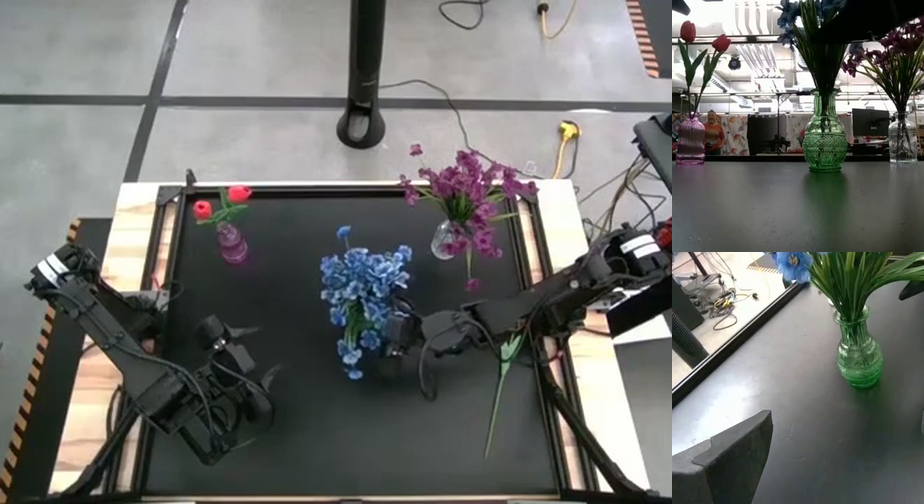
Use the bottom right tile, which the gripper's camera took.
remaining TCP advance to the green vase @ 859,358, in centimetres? 22.2
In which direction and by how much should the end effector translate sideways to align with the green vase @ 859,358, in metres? 0.035 to the right
